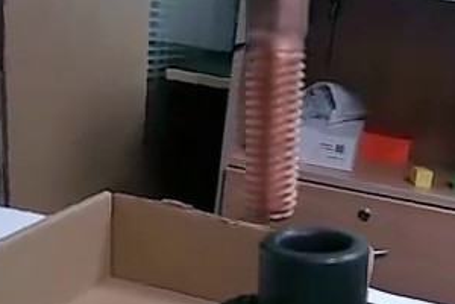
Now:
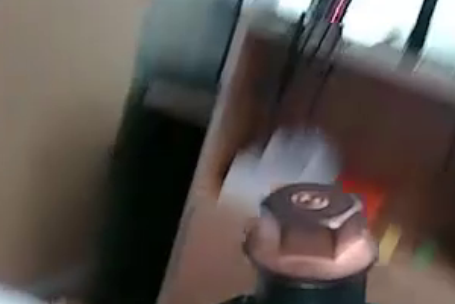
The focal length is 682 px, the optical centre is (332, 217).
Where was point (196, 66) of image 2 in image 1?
[210, 37]
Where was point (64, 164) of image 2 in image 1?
[99, 150]
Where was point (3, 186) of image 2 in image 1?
[45, 175]
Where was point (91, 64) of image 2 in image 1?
[108, 47]
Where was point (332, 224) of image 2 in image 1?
moved
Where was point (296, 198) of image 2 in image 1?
moved
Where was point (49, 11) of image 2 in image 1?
out of view
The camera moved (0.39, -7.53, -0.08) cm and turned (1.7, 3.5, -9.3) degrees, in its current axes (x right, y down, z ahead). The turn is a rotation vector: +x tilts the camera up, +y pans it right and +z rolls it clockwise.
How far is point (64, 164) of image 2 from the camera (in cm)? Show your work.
Match in image 1: (99, 150)
Lens distortion: small
Corrected for the turn = (99, 150) rotated by (-1.7, -3.5, 9.3) degrees = (65, 128)
Parallax in y = 128 - 164 = -36 px
Pixels from centre = 128 - 217 = -89 px
Depth = (focal length * move down - pixels from centre * move ahead) / parallax = (682 * (-7.53) - (-89) * (-0.08)) / (-36) = (-5135.46 - 7.12) / (-36) = -5142.58 / (-36) = 142.8 cm
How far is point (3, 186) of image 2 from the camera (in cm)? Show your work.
Match in image 1: (45, 175)
Lens distortion: small
Corrected for the turn = (45, 175) rotated by (-1.7, -3.5, 9.3) degrees = (5, 144)
Parallax in y = 144 - 186 = -42 px
Pixels from centre = 144 - 217 = -73 px
Depth = (focal length * move down - pixels from centre * move ahead) / parallax = (682 * (-7.53) - (-73) * (-0.08)) / (-42) = (-5135.46 - 5.84) / (-42) = -5141.3 / (-42) = 122.4 cm
